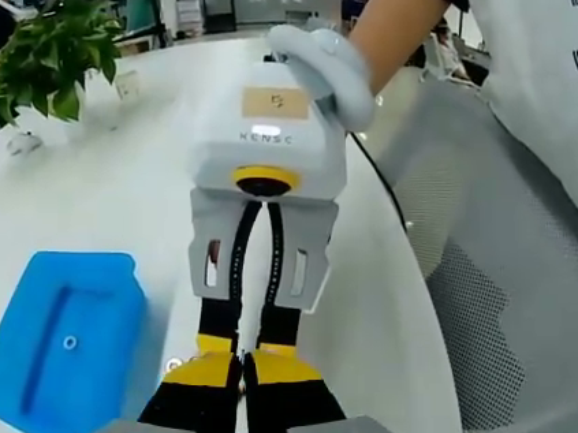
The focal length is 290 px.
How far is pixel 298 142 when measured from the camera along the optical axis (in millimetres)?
102

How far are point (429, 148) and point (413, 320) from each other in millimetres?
223

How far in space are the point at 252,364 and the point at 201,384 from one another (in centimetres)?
3.0

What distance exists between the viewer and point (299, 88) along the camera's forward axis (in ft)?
0.355

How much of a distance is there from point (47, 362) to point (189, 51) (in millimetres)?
1426

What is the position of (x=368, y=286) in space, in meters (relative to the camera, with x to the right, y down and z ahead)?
(0.077, 0.065, 0.263)

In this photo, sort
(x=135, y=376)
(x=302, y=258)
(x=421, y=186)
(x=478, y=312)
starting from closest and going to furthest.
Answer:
(x=302, y=258)
(x=135, y=376)
(x=478, y=312)
(x=421, y=186)

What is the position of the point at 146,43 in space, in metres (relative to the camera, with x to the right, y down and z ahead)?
(-1.390, -1.843, 2.349)

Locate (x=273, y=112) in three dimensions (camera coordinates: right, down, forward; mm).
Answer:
(-5, -38, 103)

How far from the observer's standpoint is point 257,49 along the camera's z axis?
112.2 cm

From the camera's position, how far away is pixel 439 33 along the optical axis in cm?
165.5

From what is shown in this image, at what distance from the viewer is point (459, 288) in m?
0.269

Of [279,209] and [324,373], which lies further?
[324,373]

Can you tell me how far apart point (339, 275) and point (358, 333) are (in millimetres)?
63

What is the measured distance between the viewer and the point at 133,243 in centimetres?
28.6

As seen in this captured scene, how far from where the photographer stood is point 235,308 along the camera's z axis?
156mm

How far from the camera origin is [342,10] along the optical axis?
4.749 meters

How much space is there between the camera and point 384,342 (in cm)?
22.0

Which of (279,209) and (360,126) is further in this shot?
(279,209)

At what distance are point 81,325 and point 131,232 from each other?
12.8cm

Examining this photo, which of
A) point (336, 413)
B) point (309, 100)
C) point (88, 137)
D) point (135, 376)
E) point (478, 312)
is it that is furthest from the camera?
point (88, 137)

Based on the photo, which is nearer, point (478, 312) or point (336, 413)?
point (336, 413)

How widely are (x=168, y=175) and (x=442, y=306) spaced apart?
15.45 inches
